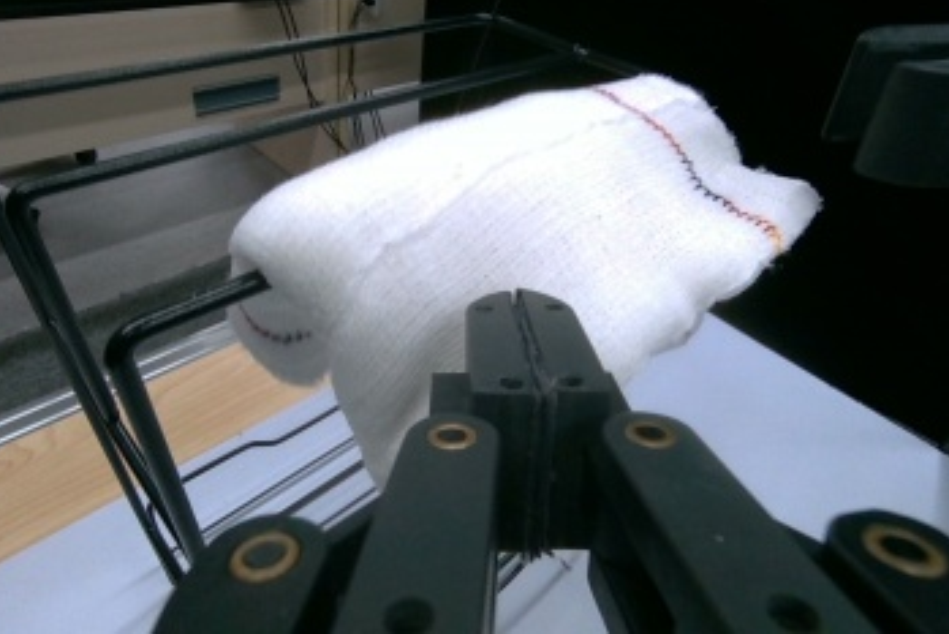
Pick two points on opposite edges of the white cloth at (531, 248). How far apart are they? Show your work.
Actual span: about 14.6 cm
Edges: (262, 363), (741, 160)
Span in pixels = sqrt((741 - 262)^2 + (363 - 160)^2) = 520 px
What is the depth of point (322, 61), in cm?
145.9
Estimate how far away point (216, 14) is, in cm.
124.4
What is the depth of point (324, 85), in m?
1.51
